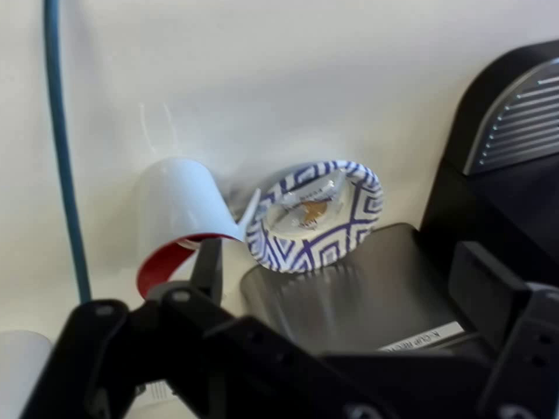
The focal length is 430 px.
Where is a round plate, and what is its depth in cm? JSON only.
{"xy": [289, 251], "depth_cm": 48.7}
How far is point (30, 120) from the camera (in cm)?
32.0
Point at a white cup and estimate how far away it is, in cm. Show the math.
Pixel: (183, 211)
Endpoints: (137, 228), (246, 228)
Apparent size = 246 - 137 = 109 px
True size: about 8.7 cm
Depth = focal length * true size / apparent size = 430 * 8.7 / 109 = 34.3 cm
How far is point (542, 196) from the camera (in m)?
0.442
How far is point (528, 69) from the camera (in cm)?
39.2
